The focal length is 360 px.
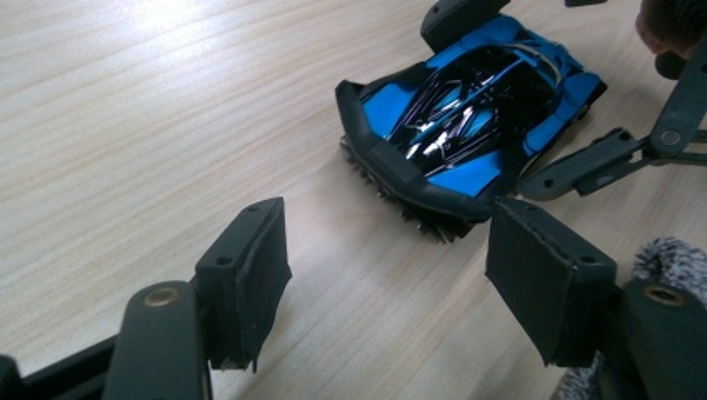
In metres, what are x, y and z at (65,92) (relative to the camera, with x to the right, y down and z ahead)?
(-0.117, -0.044, 0.146)

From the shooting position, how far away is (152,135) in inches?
5.63

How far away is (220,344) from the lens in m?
0.07

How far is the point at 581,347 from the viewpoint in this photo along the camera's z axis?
0.07 metres

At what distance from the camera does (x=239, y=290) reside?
7.1 centimetres

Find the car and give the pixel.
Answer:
(466, 125)

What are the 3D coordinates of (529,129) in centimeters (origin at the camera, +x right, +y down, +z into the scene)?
(6.9, -2.8, 14.1)

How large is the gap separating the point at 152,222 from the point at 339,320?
73mm

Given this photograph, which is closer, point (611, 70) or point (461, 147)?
point (461, 147)

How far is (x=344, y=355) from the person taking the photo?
116mm

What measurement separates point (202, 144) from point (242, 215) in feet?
0.22

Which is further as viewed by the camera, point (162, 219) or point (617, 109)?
point (617, 109)

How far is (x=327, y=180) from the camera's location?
147 mm

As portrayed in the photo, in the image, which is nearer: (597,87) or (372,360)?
(372,360)

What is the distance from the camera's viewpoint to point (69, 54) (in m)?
0.15

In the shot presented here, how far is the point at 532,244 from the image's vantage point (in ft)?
0.24

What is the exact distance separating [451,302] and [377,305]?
0.03m

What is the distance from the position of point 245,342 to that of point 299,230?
0.06m
